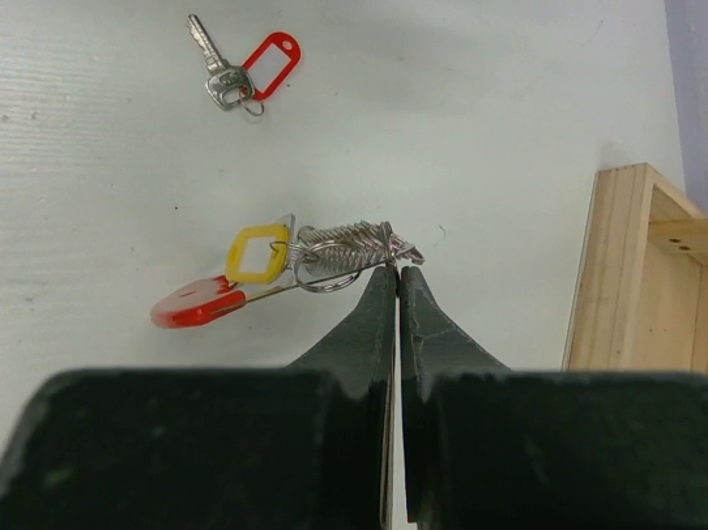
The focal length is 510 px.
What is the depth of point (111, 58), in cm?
24.6
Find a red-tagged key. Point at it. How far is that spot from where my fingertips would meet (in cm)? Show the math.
Where the fingertips would meet: pixel (399, 276), depth ≈ 14.9 cm
Red-tagged key: pixel (277, 56), depth ≈ 29.6 cm
Forward = object depth − fingertip depth = 29.6 − 14.9 = 14.7 cm
Right of the fingertips ≈ -7.3 cm
Down from the fingertips ≈ -11.1 cm
Straight-line distance = √(forward² + right² + down²) = √(14.7² + (-7.3)² + (-11.1)²) = 19.8 cm
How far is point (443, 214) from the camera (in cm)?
36.6
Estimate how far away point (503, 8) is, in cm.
42.9
